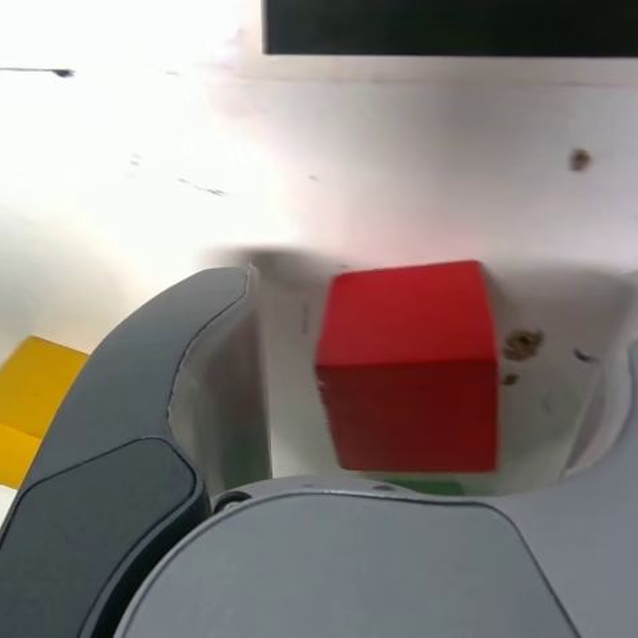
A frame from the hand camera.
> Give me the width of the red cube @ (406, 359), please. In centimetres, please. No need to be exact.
4 cm.
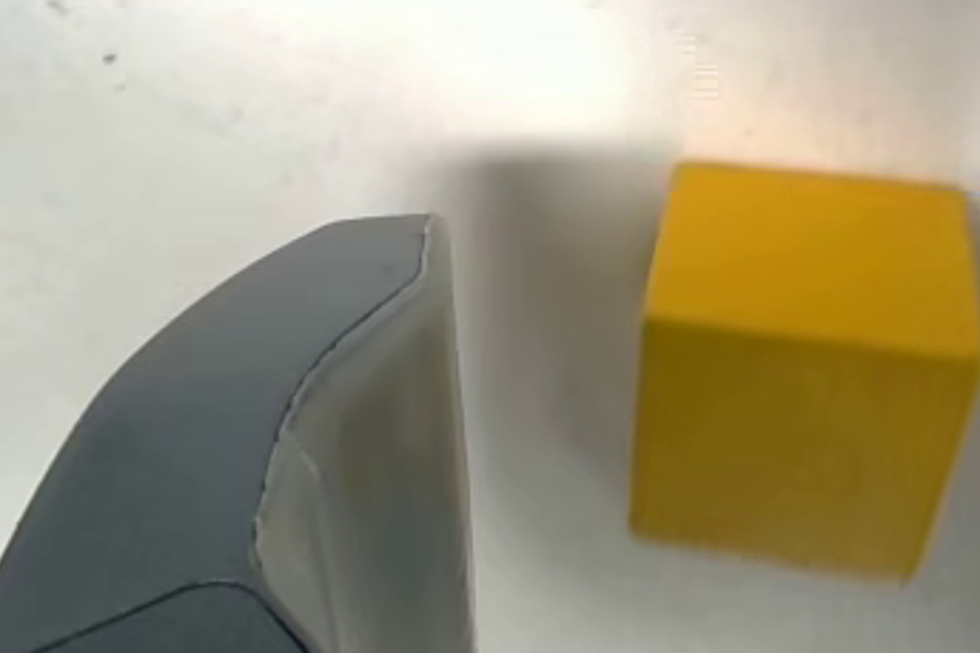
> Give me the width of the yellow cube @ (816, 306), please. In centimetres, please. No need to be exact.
4 cm.
